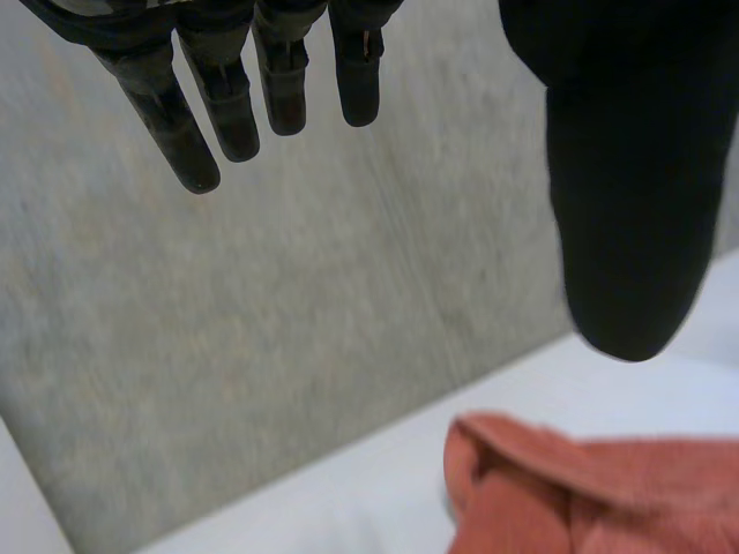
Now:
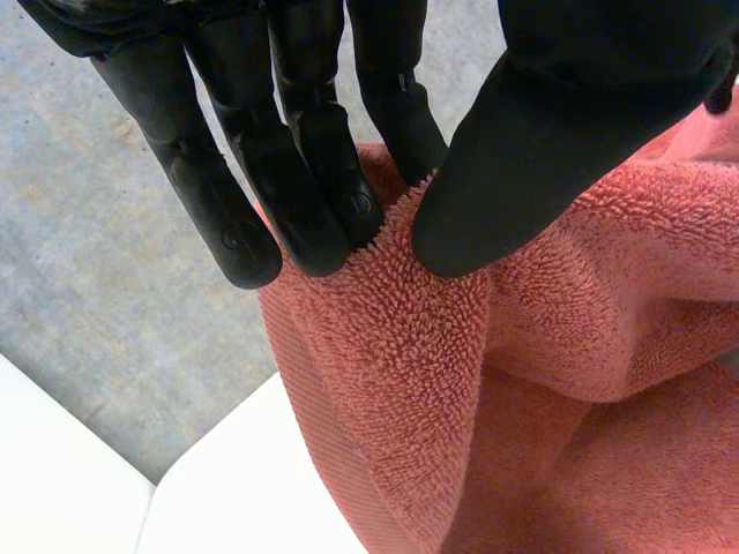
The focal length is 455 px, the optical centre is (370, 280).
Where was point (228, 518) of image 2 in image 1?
out of view
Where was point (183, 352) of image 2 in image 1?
[175, 437]
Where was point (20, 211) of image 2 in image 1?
[65, 248]
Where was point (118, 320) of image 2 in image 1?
[120, 384]
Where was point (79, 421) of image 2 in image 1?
[36, 486]
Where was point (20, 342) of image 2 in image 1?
[11, 380]
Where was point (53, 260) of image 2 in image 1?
[79, 304]
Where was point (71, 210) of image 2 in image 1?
[115, 259]
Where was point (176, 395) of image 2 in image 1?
[151, 482]
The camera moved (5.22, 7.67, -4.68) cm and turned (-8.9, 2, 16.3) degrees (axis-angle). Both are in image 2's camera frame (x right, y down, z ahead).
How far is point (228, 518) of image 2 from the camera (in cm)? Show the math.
In image 1: out of view, so can't triangulate
Depth by eye ≈ 46.9 cm
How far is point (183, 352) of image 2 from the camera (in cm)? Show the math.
In image 1: (175, 437)
Lens distortion: small
With the camera's turn undone = (175, 437) rotated by (8.9, -2, -16.3) degrees = (207, 412)
Disparity in y = 412 − 352 = 60 px
Pixels from centre = 412 − 280 = 132 px
Depth = (focal length × move down − pixels from centre × move ahead) ÷ disparity = (455 × 7.67 − 132 × (-4.68)) ÷ 60 = (3489.85 − (-617.76)) ÷ 60 = 4107.61 ÷ 60 = 68.5 cm
